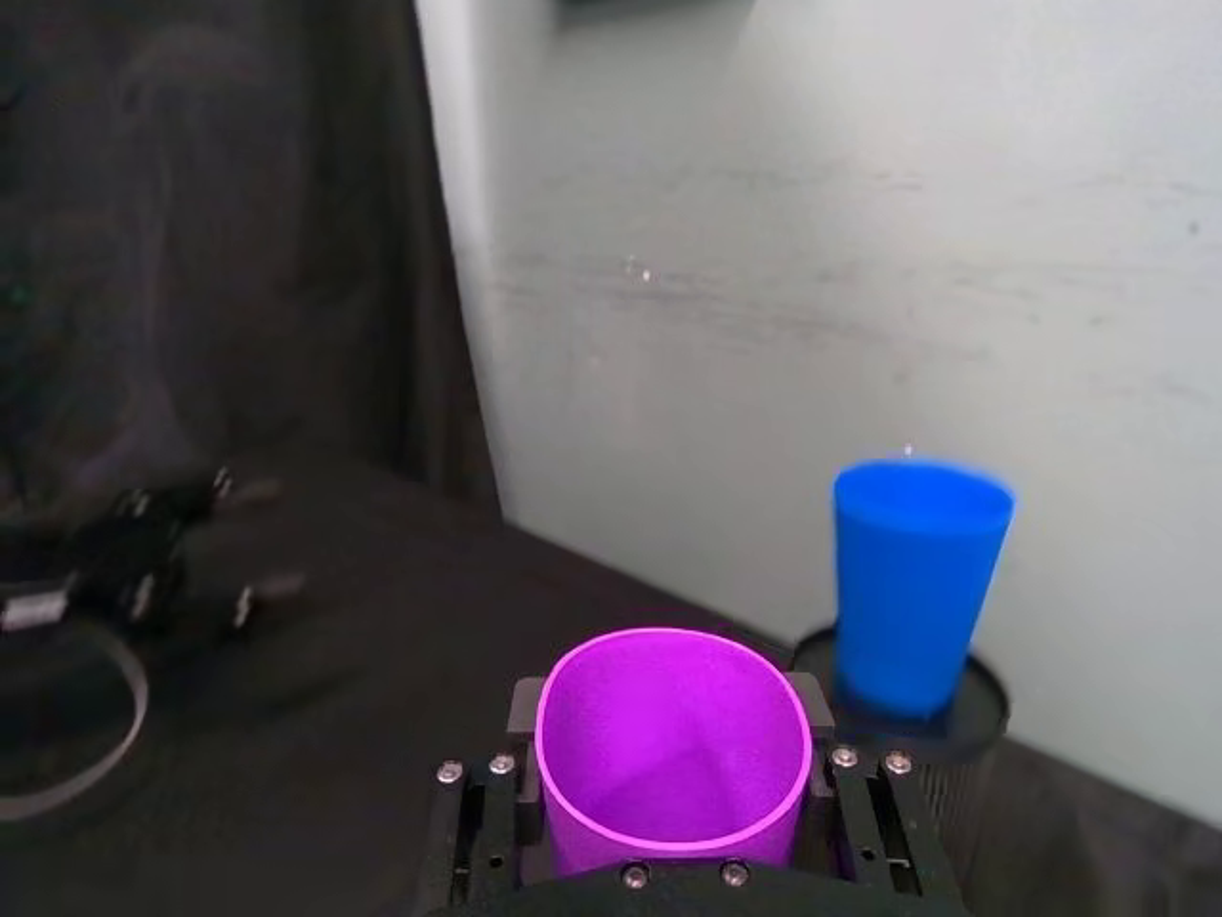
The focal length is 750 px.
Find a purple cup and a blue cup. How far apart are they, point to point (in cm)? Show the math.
Purple cup: pixel (673, 736), depth ≈ 16.8 cm
Blue cup: pixel (909, 539), depth ≈ 25.2 cm
Difference across the image ≈ 9.4 cm
Depth difference = 25.2 - 16.8 = 8.4 cm
Total distance = √(difference across the image² + depth difference²) = √(9.4² + 8.4²) = 12.6 cm
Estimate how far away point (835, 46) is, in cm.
65.5
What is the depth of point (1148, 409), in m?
0.574
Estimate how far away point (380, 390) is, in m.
0.968
